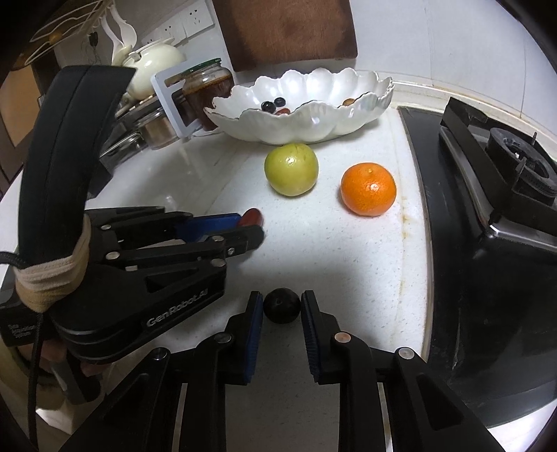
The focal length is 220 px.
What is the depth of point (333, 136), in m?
0.23
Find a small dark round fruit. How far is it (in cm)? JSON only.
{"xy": [281, 306], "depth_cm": 11.8}
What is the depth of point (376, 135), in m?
0.24
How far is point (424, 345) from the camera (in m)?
0.09
